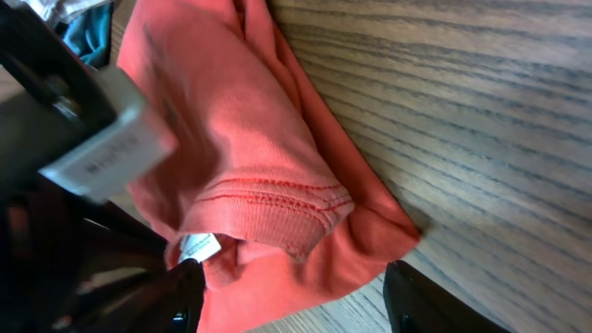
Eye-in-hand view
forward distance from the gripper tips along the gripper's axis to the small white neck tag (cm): 4.5
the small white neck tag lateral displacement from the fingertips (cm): left: 4.6
